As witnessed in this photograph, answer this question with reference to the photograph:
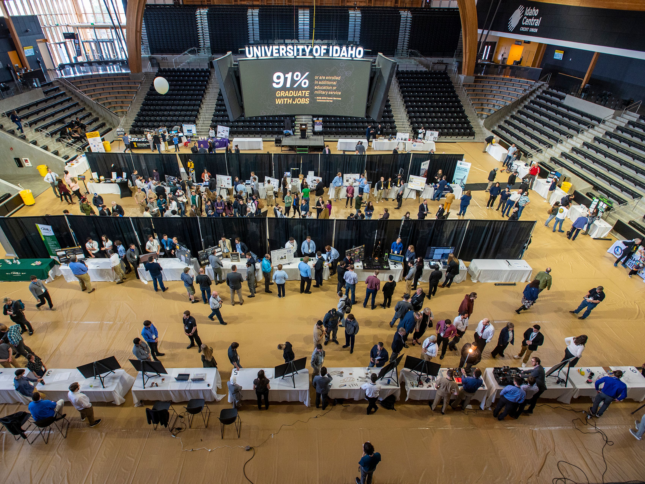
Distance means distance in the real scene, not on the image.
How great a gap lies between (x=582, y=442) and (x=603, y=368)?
88.4 inches

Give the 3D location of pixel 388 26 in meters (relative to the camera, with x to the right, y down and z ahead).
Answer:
(5.72, -18.82, 29.83)

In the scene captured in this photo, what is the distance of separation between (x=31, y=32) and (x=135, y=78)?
9287 mm

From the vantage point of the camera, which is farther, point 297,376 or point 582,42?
point 582,42

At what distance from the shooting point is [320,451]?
22.1 feet

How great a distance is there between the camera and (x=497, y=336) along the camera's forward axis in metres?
9.70

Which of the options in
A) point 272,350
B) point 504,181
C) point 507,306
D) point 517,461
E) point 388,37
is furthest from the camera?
point 388,37

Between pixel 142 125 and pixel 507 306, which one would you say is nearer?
pixel 507 306

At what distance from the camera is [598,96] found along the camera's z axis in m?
22.7

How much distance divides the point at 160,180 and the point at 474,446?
16.9m

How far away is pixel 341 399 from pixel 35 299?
32.6 feet

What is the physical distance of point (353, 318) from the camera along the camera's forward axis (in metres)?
7.98

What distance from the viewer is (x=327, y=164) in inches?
674

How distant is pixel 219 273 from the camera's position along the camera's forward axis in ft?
36.2

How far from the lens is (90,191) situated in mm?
16560

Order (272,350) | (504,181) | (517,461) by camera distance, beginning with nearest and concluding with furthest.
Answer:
(517,461) → (272,350) → (504,181)

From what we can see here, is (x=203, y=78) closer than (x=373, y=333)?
No

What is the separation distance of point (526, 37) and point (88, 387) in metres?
34.0

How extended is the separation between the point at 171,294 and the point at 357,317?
600 cm

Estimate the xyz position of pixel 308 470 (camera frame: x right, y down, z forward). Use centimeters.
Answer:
(-29, 436, 645)

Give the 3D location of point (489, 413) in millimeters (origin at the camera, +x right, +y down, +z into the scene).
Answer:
(3688, 3793, 7686)

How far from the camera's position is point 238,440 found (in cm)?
684

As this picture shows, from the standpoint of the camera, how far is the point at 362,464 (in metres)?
5.62
